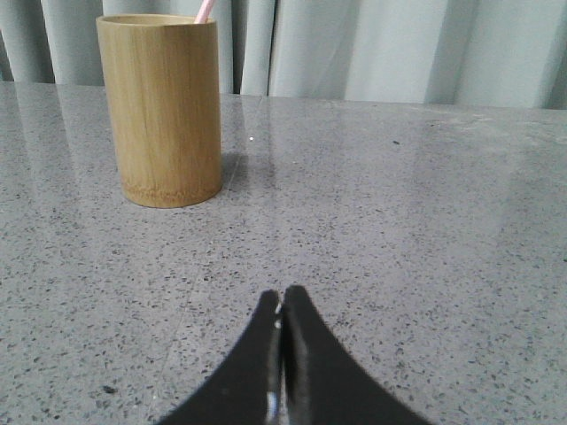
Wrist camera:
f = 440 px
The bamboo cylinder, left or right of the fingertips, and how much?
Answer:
left: 8.3 cm
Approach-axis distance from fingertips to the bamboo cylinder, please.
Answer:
19.8 cm
